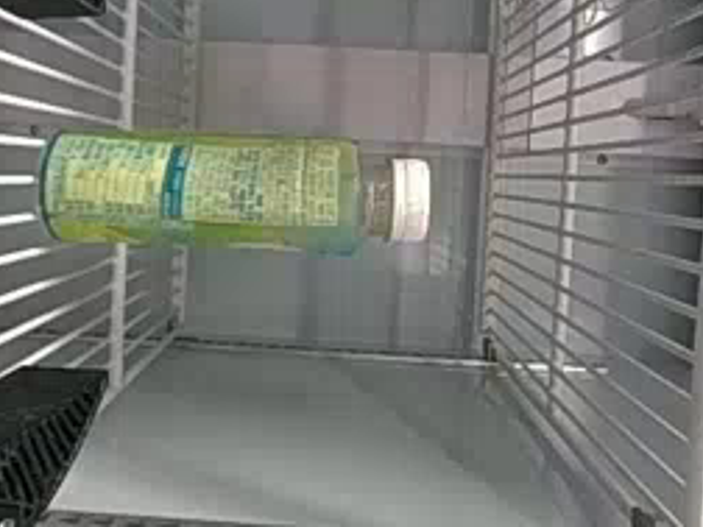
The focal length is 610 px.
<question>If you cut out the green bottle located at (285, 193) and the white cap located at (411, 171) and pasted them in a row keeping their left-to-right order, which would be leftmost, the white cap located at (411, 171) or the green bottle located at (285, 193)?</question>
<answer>The green bottle</answer>
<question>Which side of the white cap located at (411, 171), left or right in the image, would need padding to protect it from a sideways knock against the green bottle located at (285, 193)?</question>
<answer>Left</answer>
